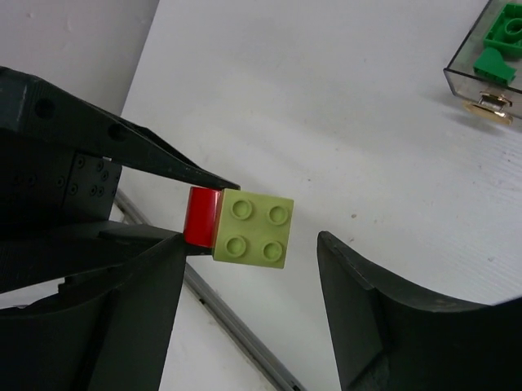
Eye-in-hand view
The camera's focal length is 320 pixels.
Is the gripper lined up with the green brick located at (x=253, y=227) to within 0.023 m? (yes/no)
Yes

